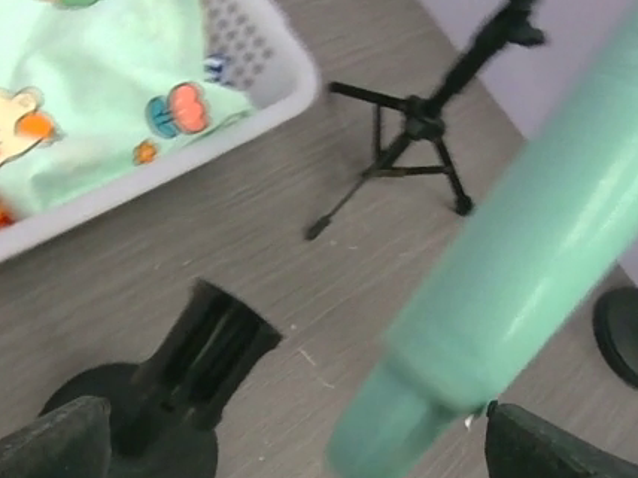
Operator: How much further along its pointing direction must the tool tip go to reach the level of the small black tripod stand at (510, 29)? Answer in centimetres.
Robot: approximately 33.2 centimetres
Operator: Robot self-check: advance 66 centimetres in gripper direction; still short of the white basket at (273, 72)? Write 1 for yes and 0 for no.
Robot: 0
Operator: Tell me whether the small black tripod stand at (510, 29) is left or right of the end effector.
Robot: right
